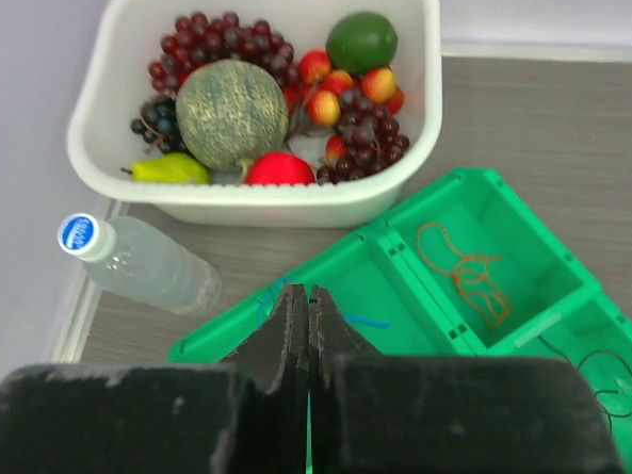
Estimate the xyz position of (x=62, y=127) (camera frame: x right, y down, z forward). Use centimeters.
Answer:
(-30.2, -13.1, 49.7)

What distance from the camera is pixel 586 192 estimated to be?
0.46 metres

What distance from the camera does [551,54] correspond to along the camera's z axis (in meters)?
0.53

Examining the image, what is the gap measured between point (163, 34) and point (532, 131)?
0.45 meters

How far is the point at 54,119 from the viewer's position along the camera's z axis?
1.593 feet

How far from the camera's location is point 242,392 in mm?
37

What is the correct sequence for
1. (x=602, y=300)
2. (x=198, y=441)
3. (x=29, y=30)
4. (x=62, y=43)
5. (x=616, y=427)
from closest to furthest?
(x=198, y=441)
(x=602, y=300)
(x=616, y=427)
(x=29, y=30)
(x=62, y=43)

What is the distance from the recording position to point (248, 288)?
470 millimetres

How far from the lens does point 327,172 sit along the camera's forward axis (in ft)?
1.49

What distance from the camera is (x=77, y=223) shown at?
0.931 ft

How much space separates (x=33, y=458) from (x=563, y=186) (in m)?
0.53

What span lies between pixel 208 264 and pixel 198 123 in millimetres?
150

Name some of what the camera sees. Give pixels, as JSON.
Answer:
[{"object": "orange cable", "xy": [470, 277]}, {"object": "water bottle", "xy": [146, 263]}, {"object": "short blue strand", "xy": [363, 322]}]

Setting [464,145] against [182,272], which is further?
[464,145]

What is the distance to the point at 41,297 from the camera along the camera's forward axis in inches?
19.50

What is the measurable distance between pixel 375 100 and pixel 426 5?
10.3 centimetres

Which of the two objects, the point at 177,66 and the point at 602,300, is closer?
the point at 602,300

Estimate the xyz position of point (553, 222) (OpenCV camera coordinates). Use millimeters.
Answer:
(258, -16, 452)
